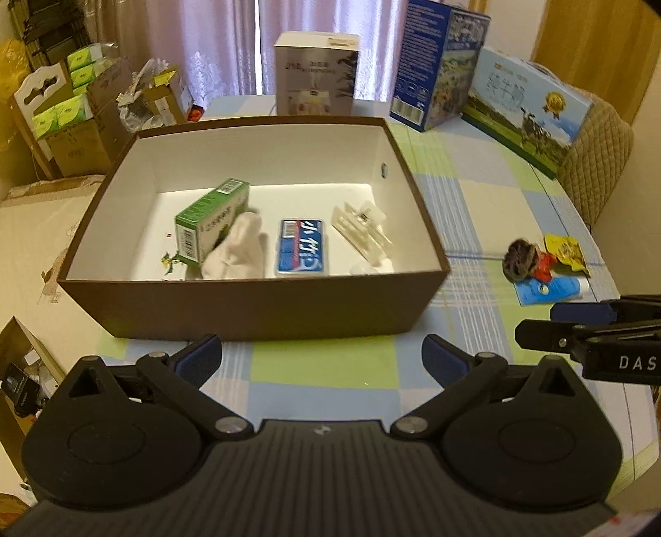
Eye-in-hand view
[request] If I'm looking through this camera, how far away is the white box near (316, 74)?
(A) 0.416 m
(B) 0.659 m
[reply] (A) 0.416 m
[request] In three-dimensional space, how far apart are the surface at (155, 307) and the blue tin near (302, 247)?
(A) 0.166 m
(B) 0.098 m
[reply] (A) 0.166 m
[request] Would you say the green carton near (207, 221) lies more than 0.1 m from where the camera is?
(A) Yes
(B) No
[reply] (A) Yes
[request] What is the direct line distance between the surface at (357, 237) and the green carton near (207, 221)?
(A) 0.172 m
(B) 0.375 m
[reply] (A) 0.172 m
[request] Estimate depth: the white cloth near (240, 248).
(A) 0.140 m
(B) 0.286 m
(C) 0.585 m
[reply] (B) 0.286 m
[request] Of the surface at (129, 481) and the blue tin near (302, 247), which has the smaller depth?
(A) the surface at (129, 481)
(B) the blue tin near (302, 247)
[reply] (A) the surface at (129, 481)
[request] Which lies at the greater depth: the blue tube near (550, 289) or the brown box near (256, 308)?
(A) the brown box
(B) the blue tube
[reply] (B) the blue tube
